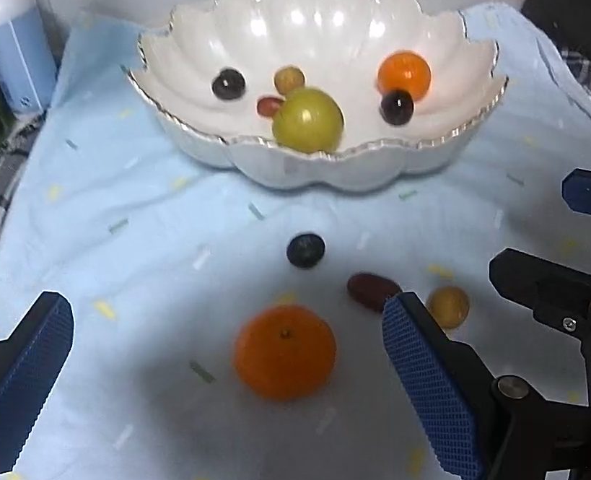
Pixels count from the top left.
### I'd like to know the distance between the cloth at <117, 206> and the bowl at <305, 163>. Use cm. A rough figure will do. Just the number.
14

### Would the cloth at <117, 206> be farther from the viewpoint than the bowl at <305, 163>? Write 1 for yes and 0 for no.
1

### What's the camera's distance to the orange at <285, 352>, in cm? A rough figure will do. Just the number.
19

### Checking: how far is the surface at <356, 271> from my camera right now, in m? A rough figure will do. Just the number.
0.25

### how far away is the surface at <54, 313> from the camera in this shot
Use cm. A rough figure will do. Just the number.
9

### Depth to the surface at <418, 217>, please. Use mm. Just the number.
279

